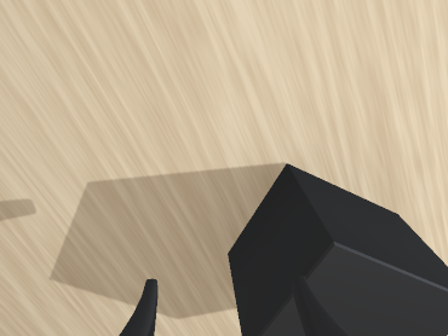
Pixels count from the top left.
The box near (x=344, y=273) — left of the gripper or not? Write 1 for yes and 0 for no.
0

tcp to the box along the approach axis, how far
0.8 cm

